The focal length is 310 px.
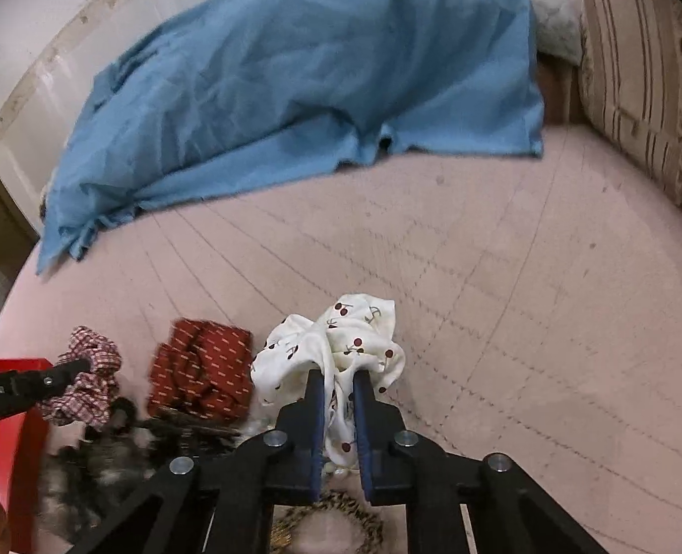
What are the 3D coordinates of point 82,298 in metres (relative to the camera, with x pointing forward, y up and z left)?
(0.312, -0.022, 0.363)

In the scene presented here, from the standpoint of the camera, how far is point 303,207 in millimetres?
314

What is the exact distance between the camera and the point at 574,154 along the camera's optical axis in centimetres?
30.1

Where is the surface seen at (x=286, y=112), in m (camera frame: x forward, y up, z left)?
(0.361, 0.222, 0.071)

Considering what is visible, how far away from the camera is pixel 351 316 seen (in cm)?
14.1

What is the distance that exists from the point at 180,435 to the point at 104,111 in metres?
0.730

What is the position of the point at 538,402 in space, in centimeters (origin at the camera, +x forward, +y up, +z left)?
(13.6, -6.9, -11.3)

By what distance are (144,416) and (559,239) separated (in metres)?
0.367

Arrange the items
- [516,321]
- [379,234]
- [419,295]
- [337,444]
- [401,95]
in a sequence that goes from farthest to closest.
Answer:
[401,95] → [379,234] → [419,295] → [516,321] → [337,444]

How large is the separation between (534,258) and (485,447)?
0.149m

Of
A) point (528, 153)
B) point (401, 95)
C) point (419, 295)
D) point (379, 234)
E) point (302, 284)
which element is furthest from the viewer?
point (401, 95)

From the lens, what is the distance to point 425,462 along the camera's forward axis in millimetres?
66

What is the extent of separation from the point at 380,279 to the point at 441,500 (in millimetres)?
180

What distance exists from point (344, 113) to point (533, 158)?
25.3 centimetres

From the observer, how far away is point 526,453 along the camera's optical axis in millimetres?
119

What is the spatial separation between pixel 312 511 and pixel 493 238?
0.233m

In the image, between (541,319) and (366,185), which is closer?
(541,319)

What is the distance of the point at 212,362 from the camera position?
17.0cm

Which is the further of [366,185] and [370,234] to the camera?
[366,185]

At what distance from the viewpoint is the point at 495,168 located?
298 millimetres

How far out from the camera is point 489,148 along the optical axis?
32.4 cm

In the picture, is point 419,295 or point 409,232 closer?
point 419,295

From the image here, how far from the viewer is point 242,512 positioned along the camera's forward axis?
0.156ft
